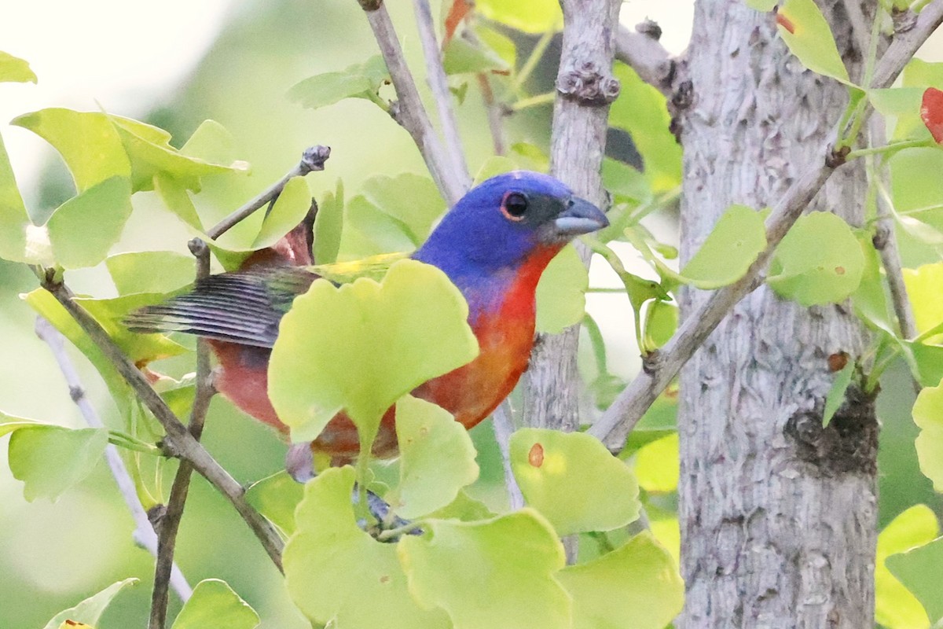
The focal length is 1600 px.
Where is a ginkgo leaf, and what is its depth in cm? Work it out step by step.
Location: (367, 347)
Endpoints: (273, 398), (461, 294)
Span in pixels = √((461 - 273)² + (398 - 294)²) = 215 px
True span ≈ 4.4 cm
Depth = focal length · true span / span in pixels = 1600 · 4.4 / 215 = 32.7 cm
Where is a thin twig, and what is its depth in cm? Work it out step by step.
Location: (169, 420)
Endpoints: (47, 273), (279, 570)
Span in pixels = √((279 - 47)² + (570 - 273)²) = 377 px
True span ≈ 9.0 cm
Depth = focal length · true span / span in pixels = 1600 · 9.0 / 377 = 38.2 cm
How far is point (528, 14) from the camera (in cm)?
55.9
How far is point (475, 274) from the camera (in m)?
0.495
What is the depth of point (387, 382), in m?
0.333
